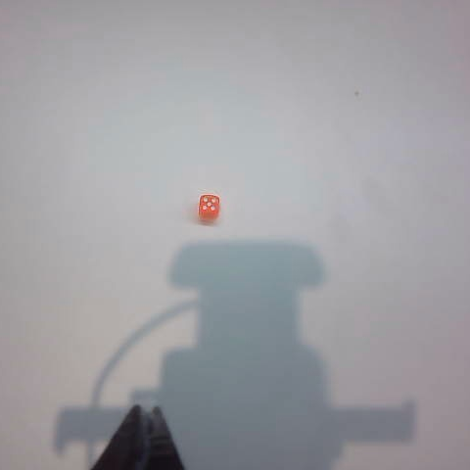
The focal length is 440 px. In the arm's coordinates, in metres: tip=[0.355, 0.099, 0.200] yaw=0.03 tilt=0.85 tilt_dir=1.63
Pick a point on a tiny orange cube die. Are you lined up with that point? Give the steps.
Tiny orange cube die: at (209, 206)
Spot straight below the gripper: (183, 383)
Offset right in the image: about 0.014 m
Offset up in the image: about 0.101 m
Image right, in the arm's axes = (cos(yaw), sin(yaw)) = (cos(0.03), sin(0.03)) = (1.000, 0.030)
Image up, in the arm's axes = (-sin(yaw), cos(yaw)) = (-0.030, 1.000)
Move = offset right * image right + offset up * image up = 0.014 * (1.000, 0.030) + 0.101 * (-0.030, 1.000) = (0.011, 0.101) m
Target = tip + move = (0.355, 0.099) + (0.011, 0.101) = (0.366, 0.200) m
Length of the move = sqrt(0.011^2 + 0.101^2) = 0.102 m
Lined up (within 0.02 m)? 0.102 >= 0.02, so no
